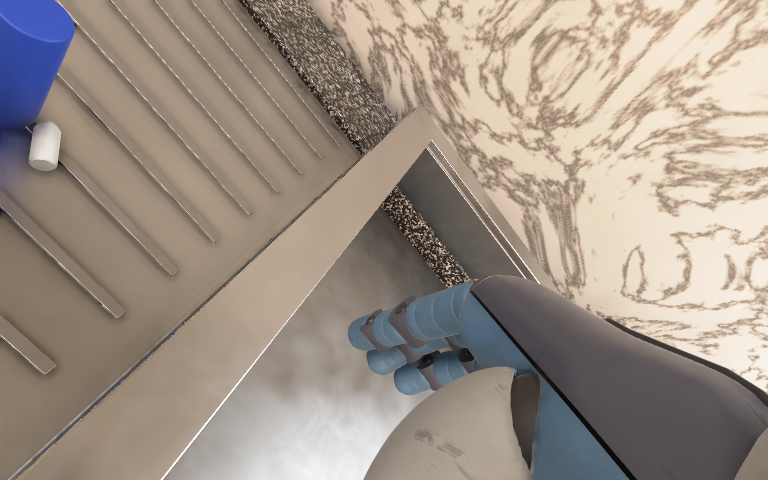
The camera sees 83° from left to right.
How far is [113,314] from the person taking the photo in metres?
0.451

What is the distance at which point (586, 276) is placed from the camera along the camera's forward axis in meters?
1.149

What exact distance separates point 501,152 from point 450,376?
967 mm

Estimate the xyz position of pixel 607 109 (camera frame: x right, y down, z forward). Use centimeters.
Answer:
(48.0, -28.0, 93.6)

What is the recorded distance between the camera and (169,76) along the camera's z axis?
651 millimetres

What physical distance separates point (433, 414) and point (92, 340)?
46.7 centimetres

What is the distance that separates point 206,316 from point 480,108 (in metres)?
0.841

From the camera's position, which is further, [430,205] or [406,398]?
[430,205]

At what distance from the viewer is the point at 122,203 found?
1.689 feet

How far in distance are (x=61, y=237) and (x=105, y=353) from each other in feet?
0.427

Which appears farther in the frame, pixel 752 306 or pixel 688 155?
pixel 752 306

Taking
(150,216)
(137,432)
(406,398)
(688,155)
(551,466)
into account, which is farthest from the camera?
(688,155)

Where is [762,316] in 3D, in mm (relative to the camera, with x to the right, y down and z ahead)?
(908, 184, 1046)

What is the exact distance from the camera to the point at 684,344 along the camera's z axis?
1152mm

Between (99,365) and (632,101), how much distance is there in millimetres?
1022

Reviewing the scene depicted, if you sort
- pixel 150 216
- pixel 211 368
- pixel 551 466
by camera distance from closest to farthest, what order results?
pixel 551 466
pixel 211 368
pixel 150 216

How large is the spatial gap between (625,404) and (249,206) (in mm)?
634

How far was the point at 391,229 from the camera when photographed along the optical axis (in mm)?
985

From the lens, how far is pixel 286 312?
1.438 ft

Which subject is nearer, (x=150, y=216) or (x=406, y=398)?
(x=150, y=216)

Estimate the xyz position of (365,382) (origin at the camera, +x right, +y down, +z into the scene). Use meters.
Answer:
(-0.031, 0.238, 0.728)

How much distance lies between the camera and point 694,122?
2.933 feet

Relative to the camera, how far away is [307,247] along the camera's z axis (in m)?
0.499
